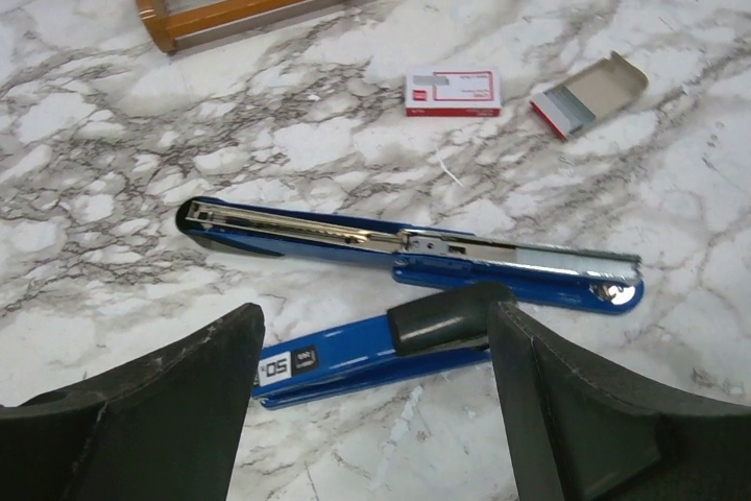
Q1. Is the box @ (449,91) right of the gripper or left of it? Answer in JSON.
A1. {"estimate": "right"}

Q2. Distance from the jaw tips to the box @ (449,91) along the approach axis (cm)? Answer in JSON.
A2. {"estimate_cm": 22.0}

